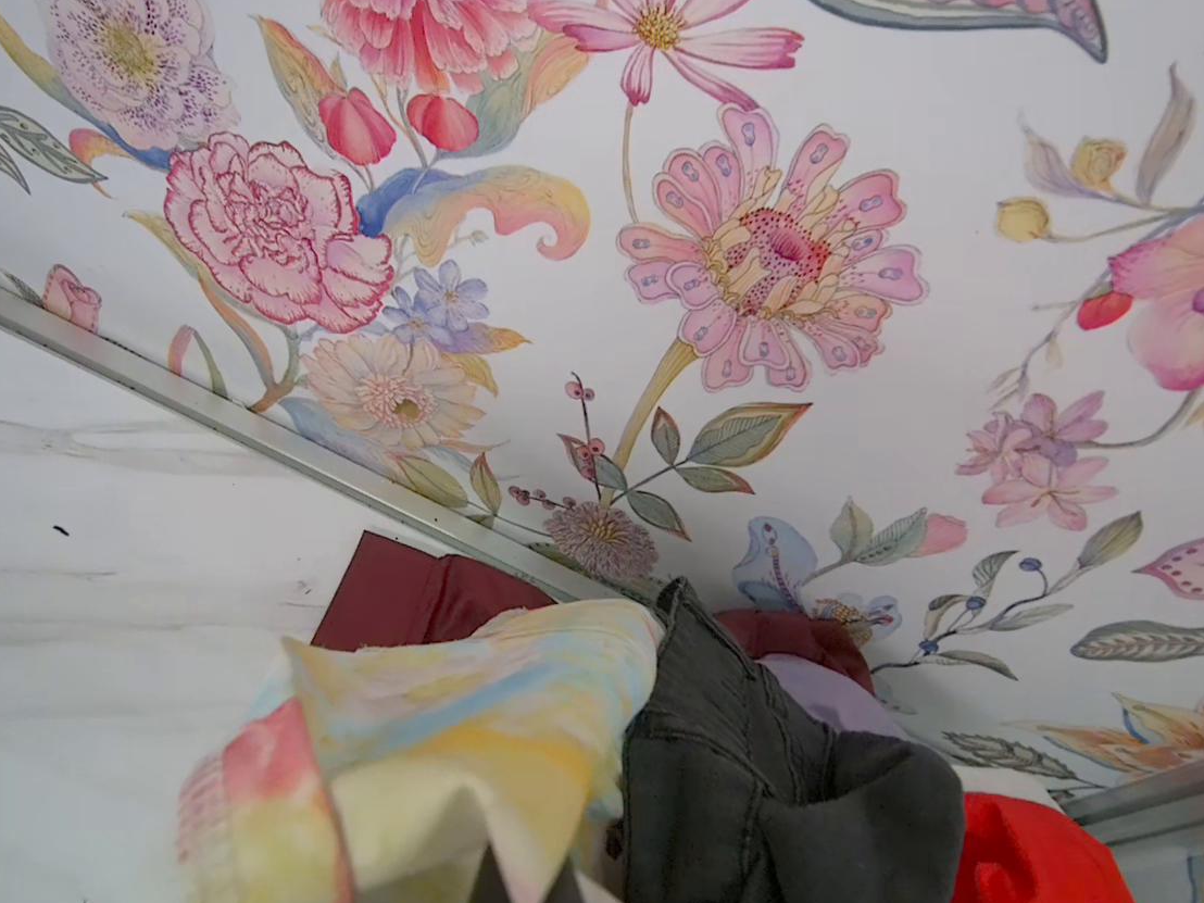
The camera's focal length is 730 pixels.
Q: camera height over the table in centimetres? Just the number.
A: 47.7
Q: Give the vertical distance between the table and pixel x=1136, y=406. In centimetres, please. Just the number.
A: 30.8
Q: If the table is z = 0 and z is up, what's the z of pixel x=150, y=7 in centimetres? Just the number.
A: 25.4
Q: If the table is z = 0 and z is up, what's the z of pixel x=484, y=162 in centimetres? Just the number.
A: 26.3
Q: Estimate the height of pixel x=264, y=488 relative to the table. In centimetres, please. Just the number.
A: 0.0
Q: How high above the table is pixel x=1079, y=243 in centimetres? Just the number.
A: 36.0
